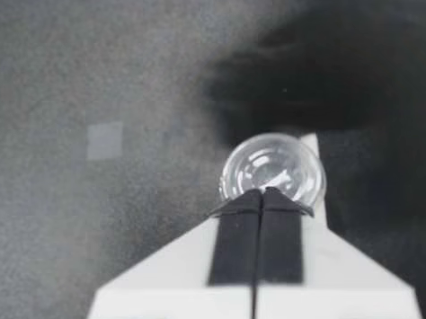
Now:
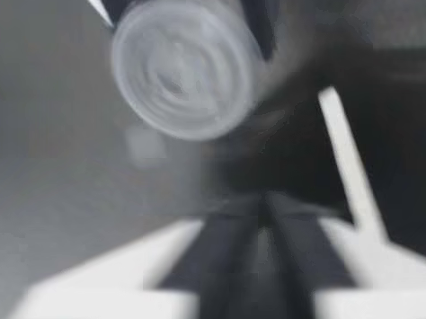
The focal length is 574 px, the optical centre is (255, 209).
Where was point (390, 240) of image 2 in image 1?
hidden
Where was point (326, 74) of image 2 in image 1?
[311, 117]
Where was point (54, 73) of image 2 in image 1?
[19, 33]
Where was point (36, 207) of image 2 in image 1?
out of view
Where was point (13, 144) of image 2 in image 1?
out of view
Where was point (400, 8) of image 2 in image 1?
[396, 72]
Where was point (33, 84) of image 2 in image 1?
out of view
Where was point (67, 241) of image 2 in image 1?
out of view
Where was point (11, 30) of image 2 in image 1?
out of view
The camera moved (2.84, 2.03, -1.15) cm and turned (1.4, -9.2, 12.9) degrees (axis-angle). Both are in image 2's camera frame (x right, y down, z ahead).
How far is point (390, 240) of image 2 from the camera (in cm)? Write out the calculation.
Same point in image 1: hidden, so can't triangulate
Estimated depth ≈ 26.7 cm
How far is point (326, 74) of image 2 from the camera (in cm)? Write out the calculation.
Same point in image 1: (311, 117)
Lens distortion: small
Corrected for the turn = (311, 117) rotated by (-1.4, 9.2, -12.9) degrees = (384, 108)
Shift in x = 384 − 326 = 58 px
Pixels from centre = 384 − 255 = 129 px
Depth = (focal length × move right − pixels from centre × move ahead) ÷ shift = (574 × 2.84 − 129 × (-1.15)) ÷ 58 = (1630.16 − (-148.35)) ÷ 58 = 1778.51 ÷ 58 = 30.7 cm
